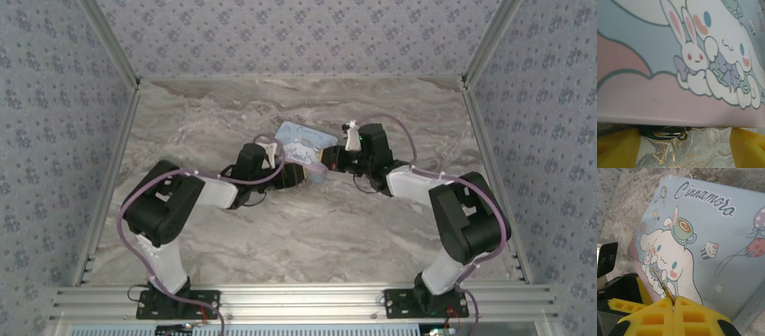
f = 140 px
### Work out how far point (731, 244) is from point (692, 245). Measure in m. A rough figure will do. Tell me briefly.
About 0.04m.

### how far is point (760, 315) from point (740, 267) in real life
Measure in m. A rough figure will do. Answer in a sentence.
It comes to 0.08m.

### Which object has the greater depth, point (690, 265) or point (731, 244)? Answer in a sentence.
The more distant is point (690, 265).

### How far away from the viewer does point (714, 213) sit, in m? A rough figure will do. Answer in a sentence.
The depth is 0.13m.

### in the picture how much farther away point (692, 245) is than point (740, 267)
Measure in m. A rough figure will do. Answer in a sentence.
That's about 0.03m.

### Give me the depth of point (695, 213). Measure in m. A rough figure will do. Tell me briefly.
Roughly 0.14m from the viewpoint.

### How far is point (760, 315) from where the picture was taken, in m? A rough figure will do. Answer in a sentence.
Its depth is about 0.14m.

